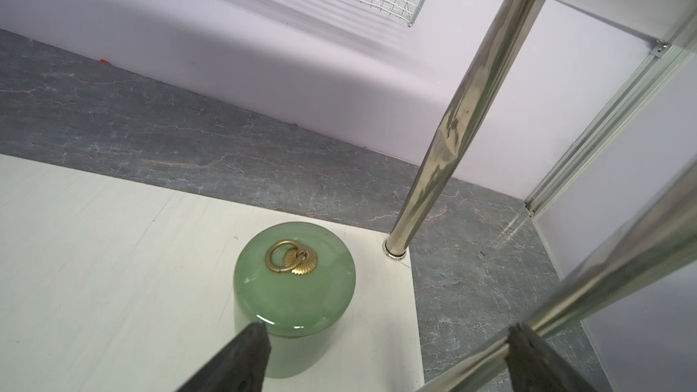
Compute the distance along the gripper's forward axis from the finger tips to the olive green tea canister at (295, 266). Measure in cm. Approx. 7.7 cm
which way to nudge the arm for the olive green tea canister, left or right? Left
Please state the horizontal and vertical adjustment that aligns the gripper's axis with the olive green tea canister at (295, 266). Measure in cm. 5.9 cm to the left, 3.9 cm down
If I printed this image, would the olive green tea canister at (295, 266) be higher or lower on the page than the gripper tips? Higher
